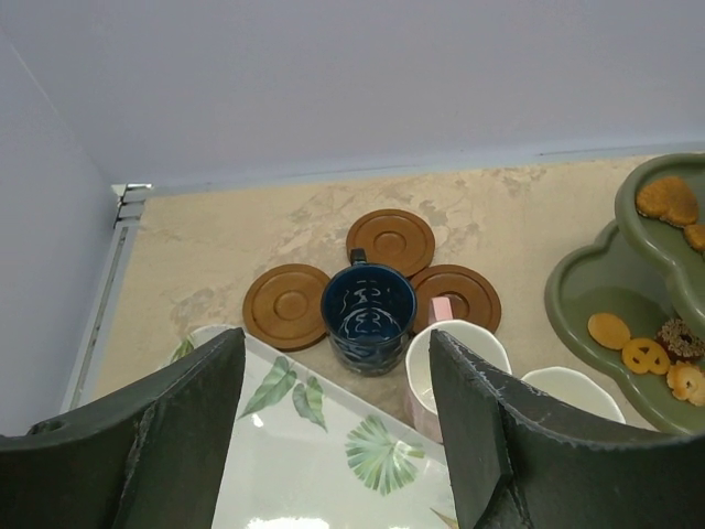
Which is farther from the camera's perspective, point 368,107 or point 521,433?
point 368,107

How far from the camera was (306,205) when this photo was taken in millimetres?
586

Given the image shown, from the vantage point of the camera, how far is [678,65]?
0.538 metres

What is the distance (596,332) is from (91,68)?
63.8cm

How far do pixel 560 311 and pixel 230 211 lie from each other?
0.430 meters

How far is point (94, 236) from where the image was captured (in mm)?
575

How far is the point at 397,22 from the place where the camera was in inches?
18.67

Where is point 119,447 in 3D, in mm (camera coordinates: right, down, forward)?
(-39, 29, 70)

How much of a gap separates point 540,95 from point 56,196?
0.624 m

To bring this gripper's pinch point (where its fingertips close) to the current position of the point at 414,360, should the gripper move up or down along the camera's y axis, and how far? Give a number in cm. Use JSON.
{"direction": "down", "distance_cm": 5.0}

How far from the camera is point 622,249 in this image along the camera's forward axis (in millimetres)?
510

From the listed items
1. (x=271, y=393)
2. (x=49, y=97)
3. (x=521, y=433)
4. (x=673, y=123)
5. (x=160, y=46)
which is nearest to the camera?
(x=521, y=433)

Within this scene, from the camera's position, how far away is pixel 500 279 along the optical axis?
1.664 feet

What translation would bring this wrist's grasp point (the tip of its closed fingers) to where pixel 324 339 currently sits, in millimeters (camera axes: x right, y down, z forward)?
(-30, 54, 324)

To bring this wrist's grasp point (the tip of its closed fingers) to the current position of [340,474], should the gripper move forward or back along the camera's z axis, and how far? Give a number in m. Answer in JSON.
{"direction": "forward", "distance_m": 0.240}

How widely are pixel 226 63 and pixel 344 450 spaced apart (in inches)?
17.53

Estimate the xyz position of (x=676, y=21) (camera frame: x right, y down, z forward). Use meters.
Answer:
(0.366, -0.284, 0.491)

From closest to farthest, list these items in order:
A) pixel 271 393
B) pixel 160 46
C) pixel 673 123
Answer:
pixel 271 393, pixel 160 46, pixel 673 123

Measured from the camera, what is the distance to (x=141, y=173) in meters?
0.624

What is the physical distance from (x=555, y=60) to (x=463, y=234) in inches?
9.45

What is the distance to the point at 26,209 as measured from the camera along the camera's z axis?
46.5 centimetres

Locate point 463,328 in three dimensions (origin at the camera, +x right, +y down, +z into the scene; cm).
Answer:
(8.6, 5.0, 35.4)

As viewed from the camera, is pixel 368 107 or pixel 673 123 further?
pixel 673 123

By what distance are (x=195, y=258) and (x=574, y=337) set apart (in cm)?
45.1

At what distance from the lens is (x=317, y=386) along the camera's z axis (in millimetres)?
433

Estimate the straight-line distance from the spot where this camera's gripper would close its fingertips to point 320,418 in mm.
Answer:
298

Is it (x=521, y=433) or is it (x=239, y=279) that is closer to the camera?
(x=521, y=433)
